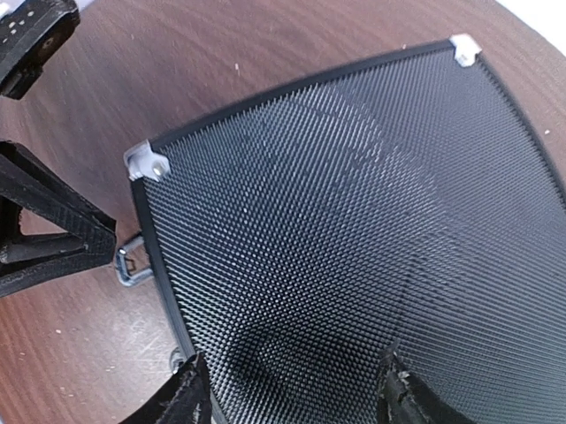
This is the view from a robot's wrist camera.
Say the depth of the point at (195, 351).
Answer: Around 108 millimeters
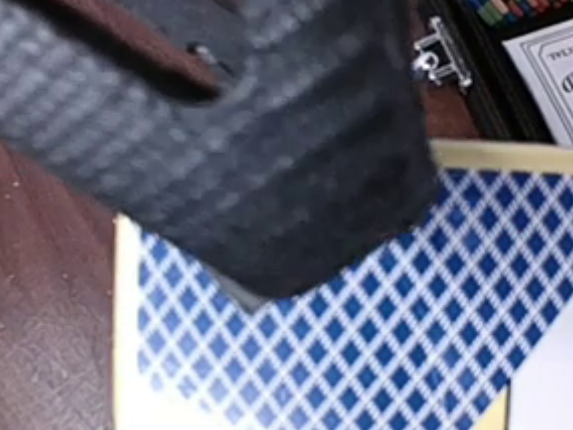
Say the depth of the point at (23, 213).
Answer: Around 295 millimeters
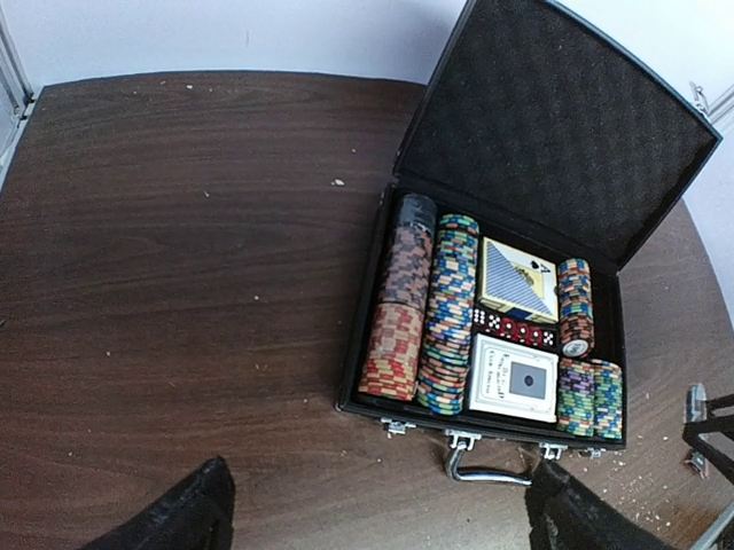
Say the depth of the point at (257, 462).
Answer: Around 254 millimeters
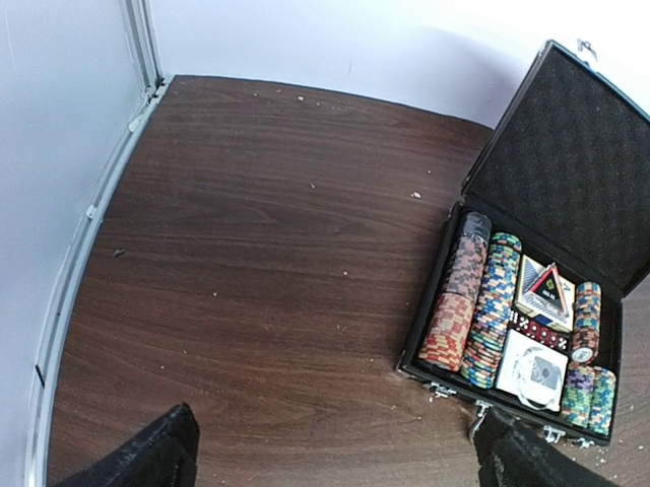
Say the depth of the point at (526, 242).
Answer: Around 358 millimeters
